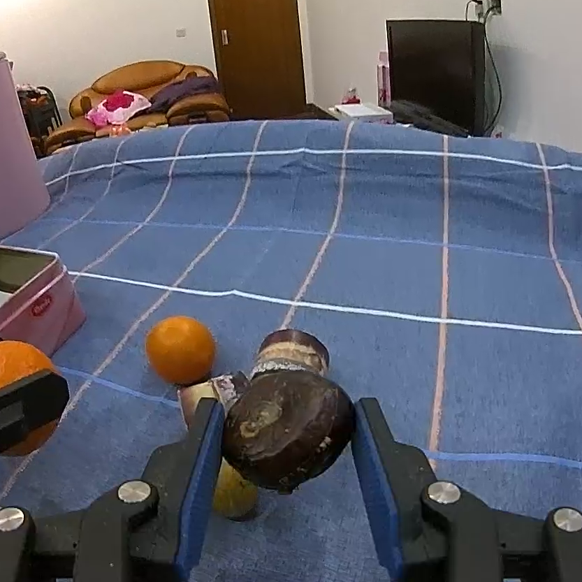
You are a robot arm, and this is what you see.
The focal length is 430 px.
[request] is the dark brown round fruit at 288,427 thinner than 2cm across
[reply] no
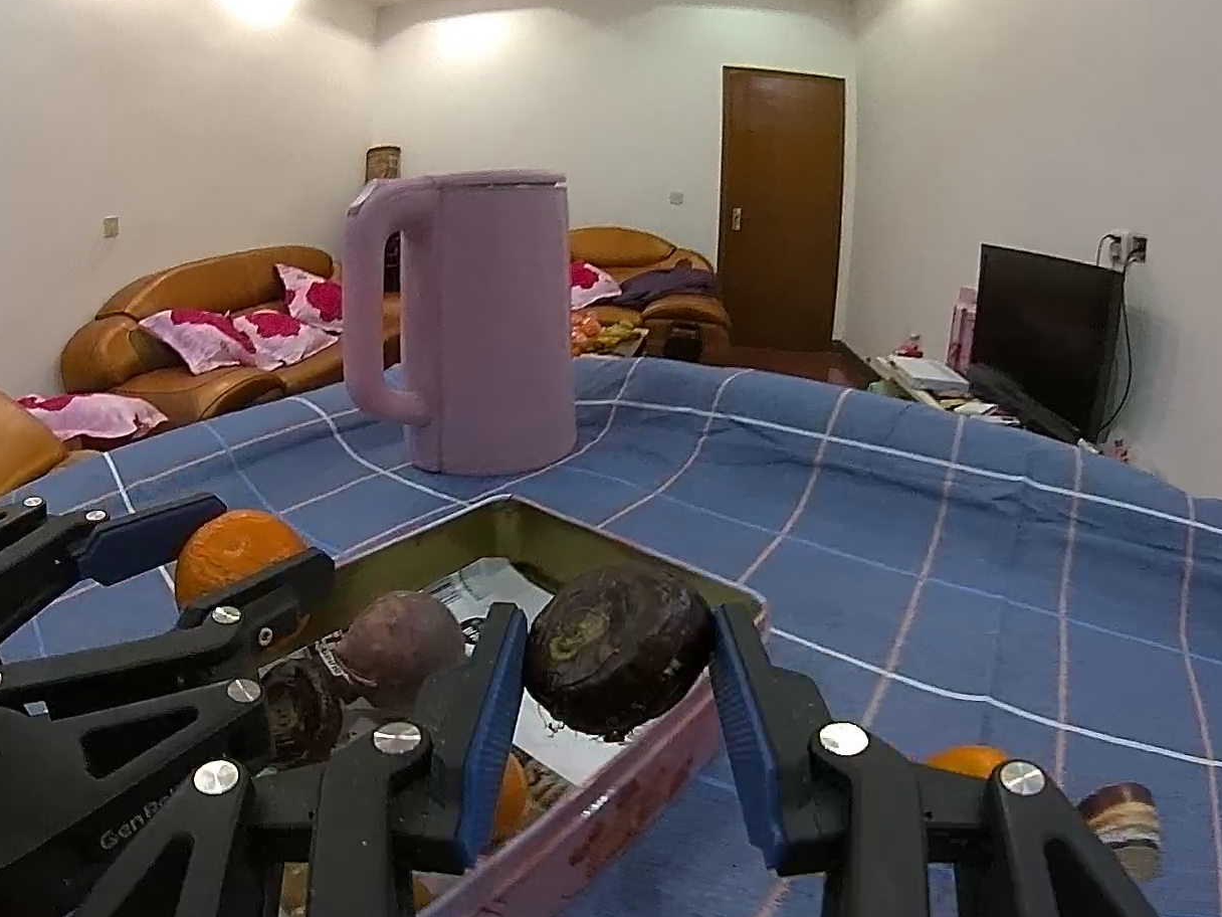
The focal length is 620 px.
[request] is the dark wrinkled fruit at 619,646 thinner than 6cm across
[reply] yes
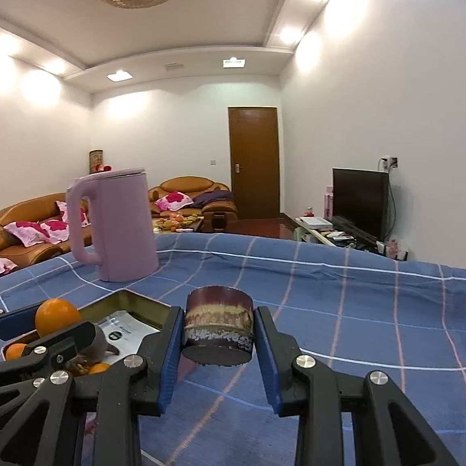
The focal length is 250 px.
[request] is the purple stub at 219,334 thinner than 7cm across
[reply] yes
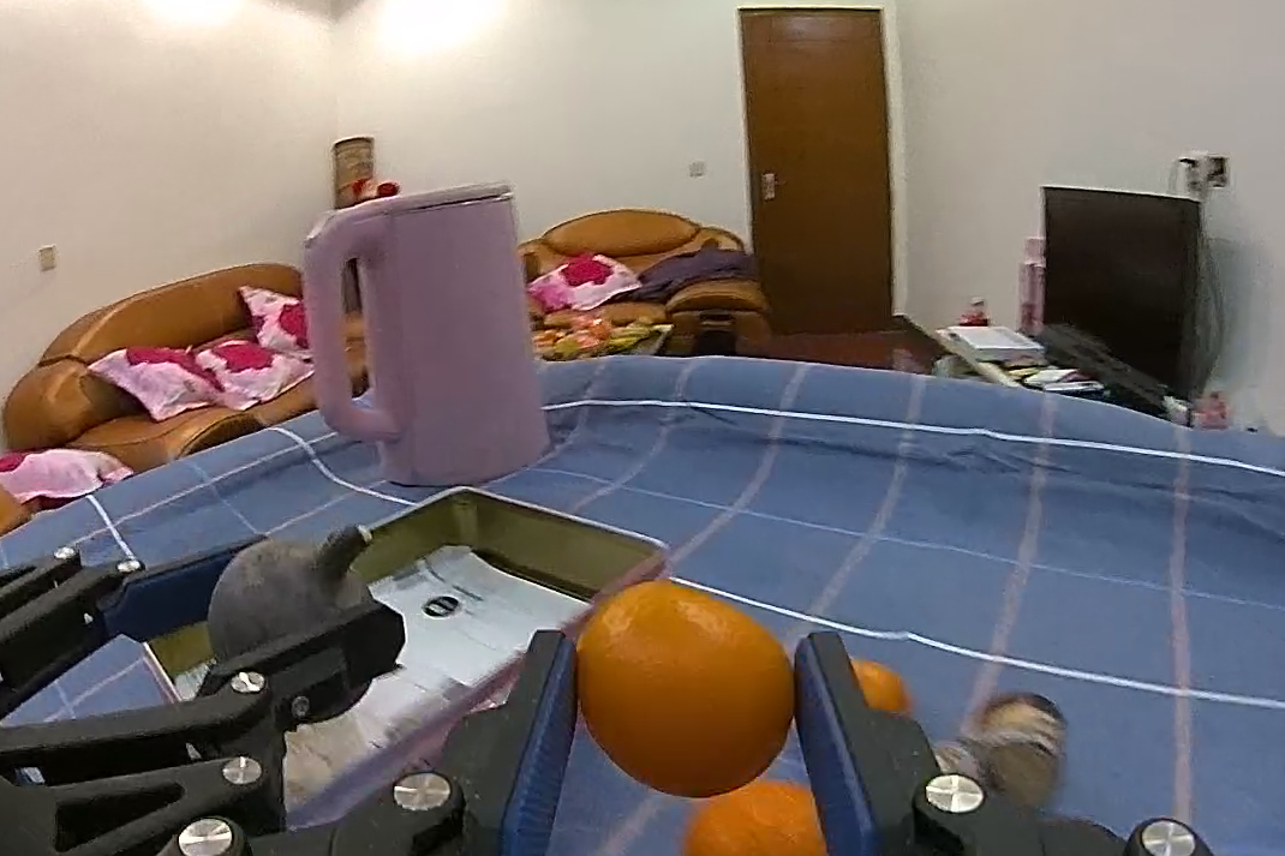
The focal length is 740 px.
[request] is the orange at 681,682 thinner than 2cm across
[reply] no
